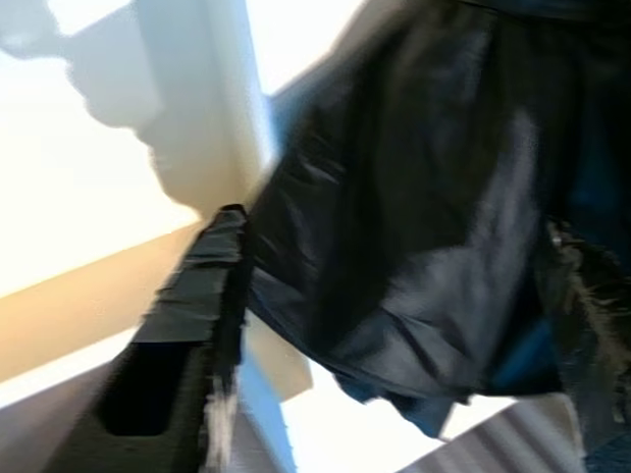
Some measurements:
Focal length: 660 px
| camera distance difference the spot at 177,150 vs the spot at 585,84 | 0.157 m |
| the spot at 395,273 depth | 0.190 m |
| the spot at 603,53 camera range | 0.194 m |
